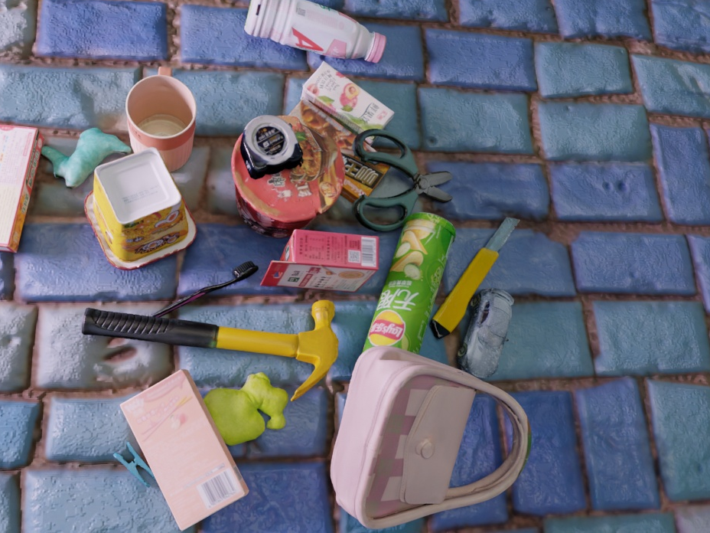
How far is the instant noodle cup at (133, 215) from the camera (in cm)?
82.8
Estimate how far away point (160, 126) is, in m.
0.837
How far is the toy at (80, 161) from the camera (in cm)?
88.1
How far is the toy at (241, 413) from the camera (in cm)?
82.6
